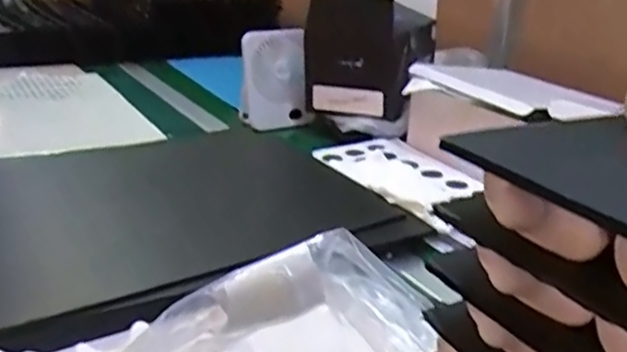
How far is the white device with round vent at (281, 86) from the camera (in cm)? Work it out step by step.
Edges: (276, 29), (276, 129)
Physical span: about 16.2 cm
Span in pixels = 129 - 29 = 100 px
Focal length: about 670 px
Distance = focal length * physical span / span in pixels = 670 * 16.2 / 100 = 108.5 cm
